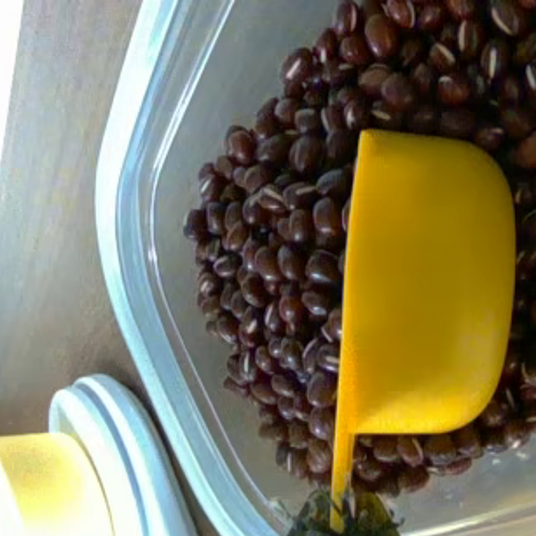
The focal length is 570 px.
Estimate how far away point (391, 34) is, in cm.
10.6
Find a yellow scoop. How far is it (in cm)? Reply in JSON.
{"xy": [430, 233], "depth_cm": 9.8}
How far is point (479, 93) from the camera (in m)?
0.106
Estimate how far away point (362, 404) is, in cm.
9.7
